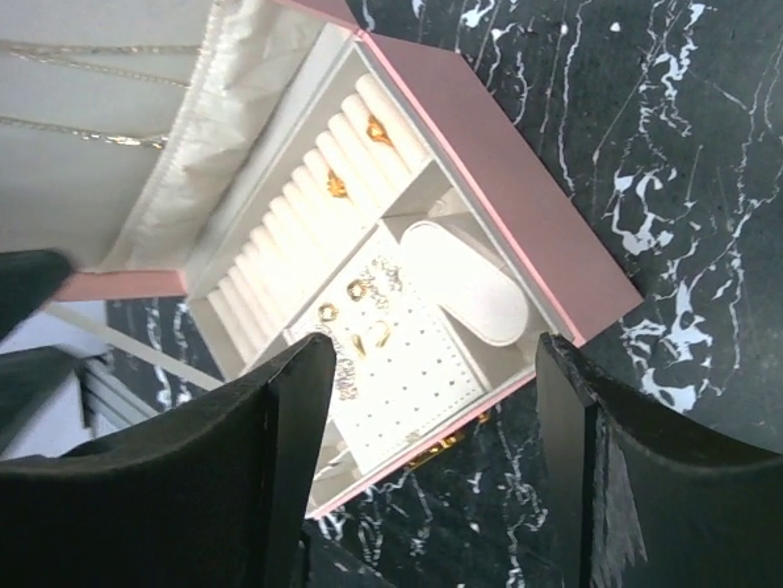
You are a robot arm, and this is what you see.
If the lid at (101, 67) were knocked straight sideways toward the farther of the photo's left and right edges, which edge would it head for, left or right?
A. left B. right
B
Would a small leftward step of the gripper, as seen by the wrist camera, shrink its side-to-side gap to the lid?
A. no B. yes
B
